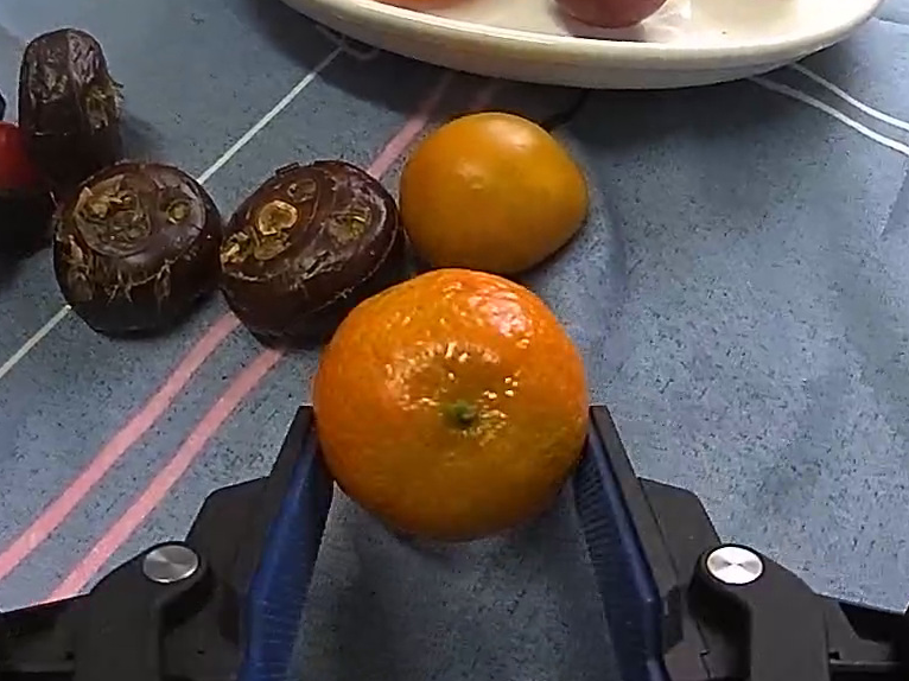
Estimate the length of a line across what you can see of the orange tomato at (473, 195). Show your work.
Physical size ≈ 4.1 cm
Edges: (399, 195), (590, 195)
Size in the image = 590 − 399 = 191 px
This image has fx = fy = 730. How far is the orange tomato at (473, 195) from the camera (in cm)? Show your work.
Distance from the camera = focal length × physical size ÷ size in the image = 730 × 4.1 ÷ 191 = 15.7 cm
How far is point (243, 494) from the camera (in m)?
0.092
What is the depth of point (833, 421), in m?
0.143
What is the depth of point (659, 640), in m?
0.068
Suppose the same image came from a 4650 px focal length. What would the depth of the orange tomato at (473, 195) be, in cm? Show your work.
Distance from the camera = focal length × physical size ÷ size in the image = 4650 × 4.1 ÷ 191 = 99.8 cm
